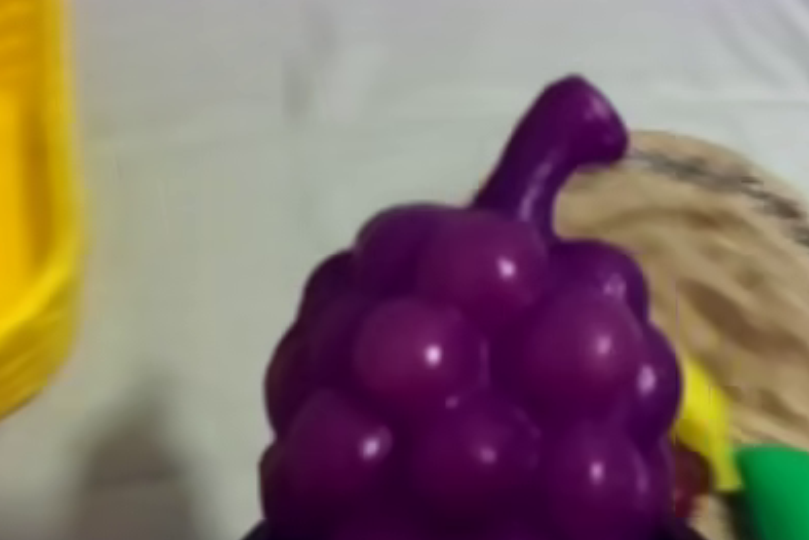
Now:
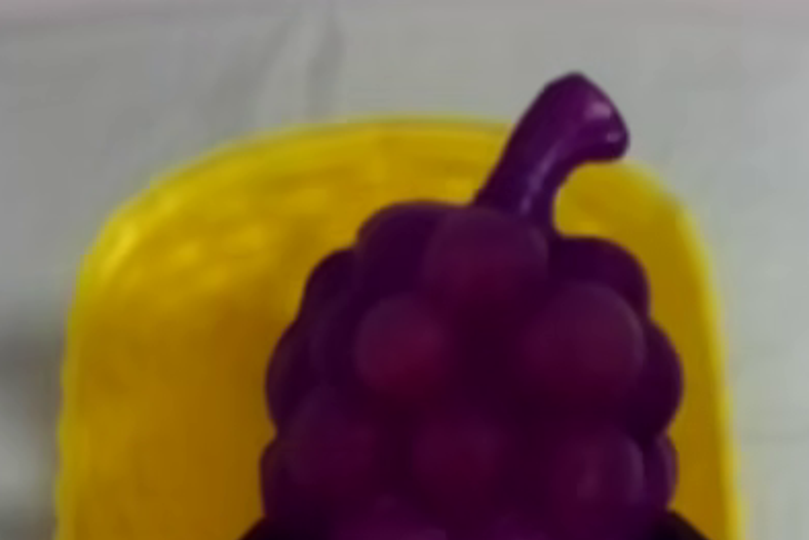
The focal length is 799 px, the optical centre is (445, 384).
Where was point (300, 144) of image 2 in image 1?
out of view
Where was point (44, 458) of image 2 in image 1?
out of view
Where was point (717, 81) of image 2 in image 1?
out of view
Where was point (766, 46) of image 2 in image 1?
out of view
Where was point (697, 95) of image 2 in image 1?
out of view
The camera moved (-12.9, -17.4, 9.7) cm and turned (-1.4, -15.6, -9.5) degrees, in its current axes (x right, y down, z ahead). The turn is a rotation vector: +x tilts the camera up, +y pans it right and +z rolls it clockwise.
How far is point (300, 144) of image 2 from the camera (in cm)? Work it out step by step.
In image 1: out of view, so can't triangulate
Depth by eye ≈ 24.1 cm
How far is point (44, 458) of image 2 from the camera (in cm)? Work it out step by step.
In image 1: out of view, so can't triangulate
Depth by eye ≈ 32.4 cm
